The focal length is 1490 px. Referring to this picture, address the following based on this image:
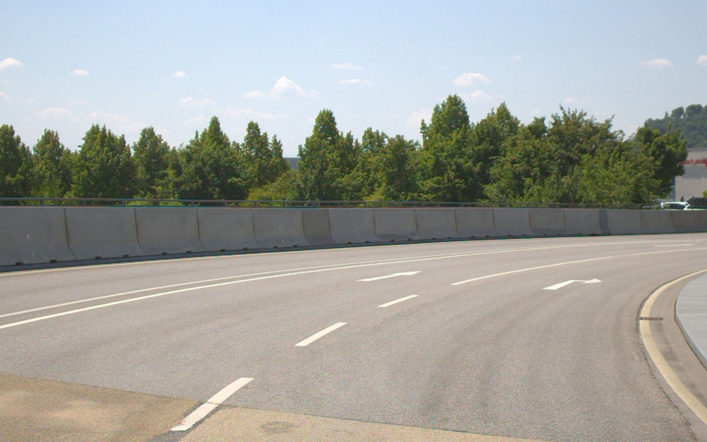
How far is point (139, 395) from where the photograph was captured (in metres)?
11.9

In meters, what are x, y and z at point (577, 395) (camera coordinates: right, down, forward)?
(1.89, 1.46, 12.62)

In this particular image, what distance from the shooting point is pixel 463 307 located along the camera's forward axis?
22488 millimetres

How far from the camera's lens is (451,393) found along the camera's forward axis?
12483 mm

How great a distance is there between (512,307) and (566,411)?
11.3 meters

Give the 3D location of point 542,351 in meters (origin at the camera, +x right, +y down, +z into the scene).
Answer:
(2.06, 1.42, 16.24)

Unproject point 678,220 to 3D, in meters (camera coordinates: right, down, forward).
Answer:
(15.86, -0.04, 72.95)

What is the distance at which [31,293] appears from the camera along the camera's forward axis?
22.3 metres

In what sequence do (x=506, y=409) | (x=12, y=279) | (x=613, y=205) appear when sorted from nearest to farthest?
1. (x=506, y=409)
2. (x=12, y=279)
3. (x=613, y=205)

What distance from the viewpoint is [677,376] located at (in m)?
14.2

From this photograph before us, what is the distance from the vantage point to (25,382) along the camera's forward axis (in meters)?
12.4

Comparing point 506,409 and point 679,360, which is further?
point 679,360

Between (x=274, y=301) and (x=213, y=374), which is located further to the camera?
(x=274, y=301)

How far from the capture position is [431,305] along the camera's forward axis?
74.7 ft

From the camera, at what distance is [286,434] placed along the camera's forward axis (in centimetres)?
1014

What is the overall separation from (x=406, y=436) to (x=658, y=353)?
264 inches

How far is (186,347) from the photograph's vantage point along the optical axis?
1567 cm

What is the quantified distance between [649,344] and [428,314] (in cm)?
418

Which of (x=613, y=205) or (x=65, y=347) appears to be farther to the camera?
(x=613, y=205)

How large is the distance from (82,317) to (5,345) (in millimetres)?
3321

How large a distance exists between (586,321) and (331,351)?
5747mm

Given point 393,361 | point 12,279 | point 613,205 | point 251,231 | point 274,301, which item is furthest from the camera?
point 613,205

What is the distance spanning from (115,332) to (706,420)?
7875 millimetres
